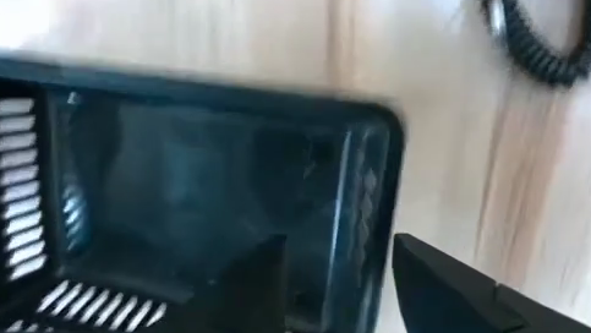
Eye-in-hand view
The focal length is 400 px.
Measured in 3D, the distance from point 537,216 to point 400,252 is 6 centimetres.
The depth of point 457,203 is 14 centimetres.
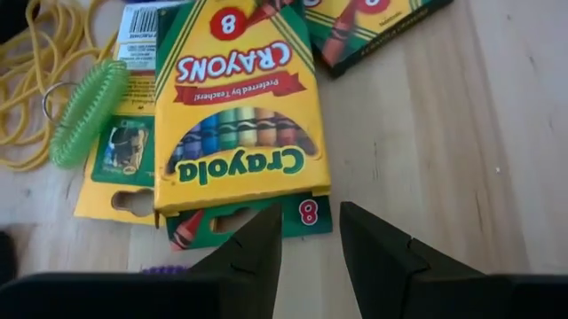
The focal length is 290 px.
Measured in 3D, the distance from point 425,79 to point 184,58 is 11 centimetres.
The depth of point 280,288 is 12 centimetres.
